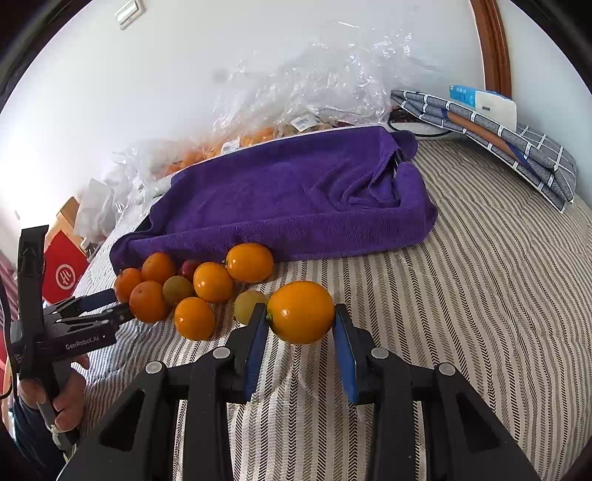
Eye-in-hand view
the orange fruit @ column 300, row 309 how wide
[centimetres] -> 3.3
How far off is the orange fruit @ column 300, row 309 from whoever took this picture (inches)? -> 4.1
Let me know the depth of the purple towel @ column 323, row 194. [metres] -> 0.226
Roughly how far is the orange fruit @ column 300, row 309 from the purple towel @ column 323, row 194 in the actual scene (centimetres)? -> 15.0
